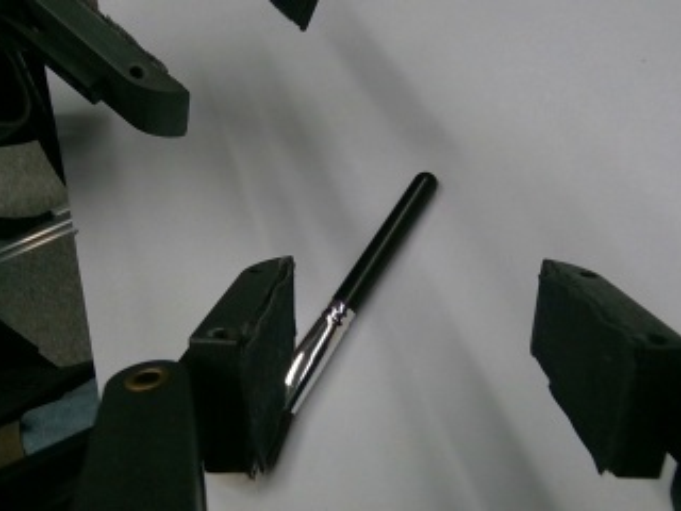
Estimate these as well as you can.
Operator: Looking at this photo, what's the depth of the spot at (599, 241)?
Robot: 18.5 cm.
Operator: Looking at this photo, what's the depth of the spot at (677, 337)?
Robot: 6.6 cm.
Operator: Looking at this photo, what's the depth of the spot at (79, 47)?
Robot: 11.9 cm.
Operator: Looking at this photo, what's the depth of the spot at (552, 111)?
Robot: 22.2 cm.
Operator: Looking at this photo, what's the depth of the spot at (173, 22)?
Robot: 32.0 cm.
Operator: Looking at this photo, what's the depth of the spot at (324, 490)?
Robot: 16.7 cm.
